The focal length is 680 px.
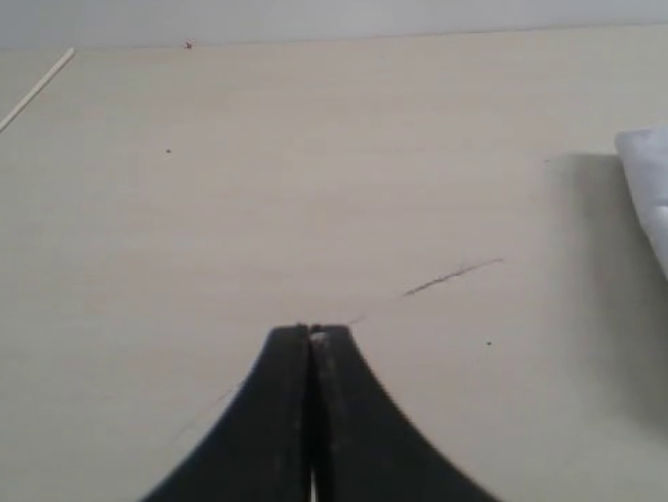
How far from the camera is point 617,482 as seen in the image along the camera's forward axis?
28.9cm

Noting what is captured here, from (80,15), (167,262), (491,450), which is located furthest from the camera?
(80,15)

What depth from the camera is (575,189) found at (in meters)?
0.439

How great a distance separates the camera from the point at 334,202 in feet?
1.468

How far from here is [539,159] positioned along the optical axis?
1.540 feet

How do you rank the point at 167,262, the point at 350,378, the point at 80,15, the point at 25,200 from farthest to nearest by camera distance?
the point at 80,15 > the point at 25,200 > the point at 167,262 > the point at 350,378

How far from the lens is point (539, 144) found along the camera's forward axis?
1.585ft

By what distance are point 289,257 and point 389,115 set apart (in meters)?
0.181

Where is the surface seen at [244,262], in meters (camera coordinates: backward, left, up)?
(-0.408, 0.054, -0.007)

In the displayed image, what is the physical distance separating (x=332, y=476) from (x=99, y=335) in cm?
31.9

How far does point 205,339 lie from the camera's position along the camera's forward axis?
0.361 m

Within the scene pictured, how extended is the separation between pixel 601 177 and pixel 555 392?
182mm

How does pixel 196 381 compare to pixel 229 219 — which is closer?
pixel 196 381

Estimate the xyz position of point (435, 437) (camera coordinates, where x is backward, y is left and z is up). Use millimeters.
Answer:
(-309, -44, -81)

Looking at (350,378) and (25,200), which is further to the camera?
(25,200)

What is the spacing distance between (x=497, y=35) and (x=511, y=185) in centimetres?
24.9

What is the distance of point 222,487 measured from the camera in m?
0.072

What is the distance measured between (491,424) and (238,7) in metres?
0.478

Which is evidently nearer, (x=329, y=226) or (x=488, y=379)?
(x=488, y=379)

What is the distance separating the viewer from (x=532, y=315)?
0.360m

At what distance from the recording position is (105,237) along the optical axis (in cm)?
43.6

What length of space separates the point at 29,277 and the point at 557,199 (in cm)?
32.9

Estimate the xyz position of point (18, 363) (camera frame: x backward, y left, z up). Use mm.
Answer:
(-358, 166, -59)
